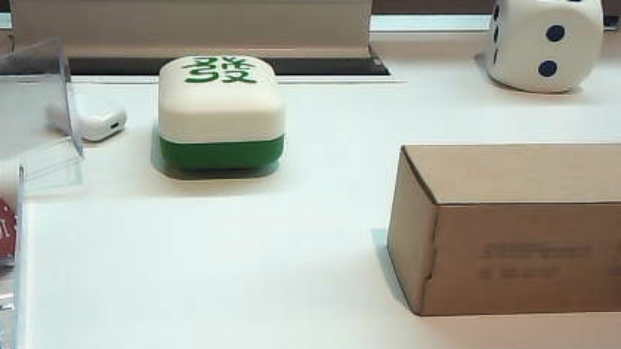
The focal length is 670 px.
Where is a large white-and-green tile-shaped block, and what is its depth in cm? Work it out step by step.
Position in the image: (221, 113)
Edges: (157, 116), (284, 116)
Size in the image = 284 - 157 = 127 px
True size ≈ 8.4 cm
Depth = focal length × true size / size in the image = 670 × 8.4 / 127 = 44.3 cm
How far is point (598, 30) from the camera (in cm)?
58.3
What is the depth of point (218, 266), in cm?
37.5
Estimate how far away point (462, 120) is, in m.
0.554
